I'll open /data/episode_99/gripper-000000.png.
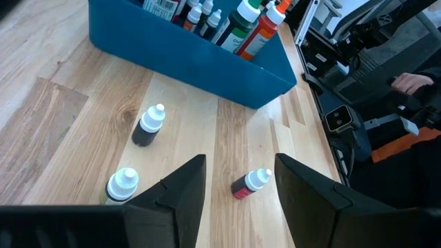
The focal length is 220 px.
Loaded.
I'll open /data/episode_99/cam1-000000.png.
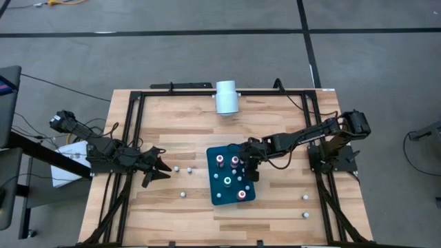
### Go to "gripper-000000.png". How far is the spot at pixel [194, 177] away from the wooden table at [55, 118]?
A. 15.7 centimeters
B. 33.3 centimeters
A

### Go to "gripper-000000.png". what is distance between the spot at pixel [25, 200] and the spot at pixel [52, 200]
1.4 centimeters

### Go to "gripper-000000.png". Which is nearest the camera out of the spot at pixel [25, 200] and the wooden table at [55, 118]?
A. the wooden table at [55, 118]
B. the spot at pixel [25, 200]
B

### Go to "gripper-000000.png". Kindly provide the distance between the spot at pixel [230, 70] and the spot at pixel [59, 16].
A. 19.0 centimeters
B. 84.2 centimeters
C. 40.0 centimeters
A

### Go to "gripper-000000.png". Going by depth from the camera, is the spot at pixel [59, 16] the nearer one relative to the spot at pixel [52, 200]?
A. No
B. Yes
A

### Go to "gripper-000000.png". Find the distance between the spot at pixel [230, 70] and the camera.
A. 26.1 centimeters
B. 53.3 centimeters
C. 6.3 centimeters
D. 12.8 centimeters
A

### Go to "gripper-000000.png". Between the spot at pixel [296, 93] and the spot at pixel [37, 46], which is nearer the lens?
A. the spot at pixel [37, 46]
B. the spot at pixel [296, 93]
A

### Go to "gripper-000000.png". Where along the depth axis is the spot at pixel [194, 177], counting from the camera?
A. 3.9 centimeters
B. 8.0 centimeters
B

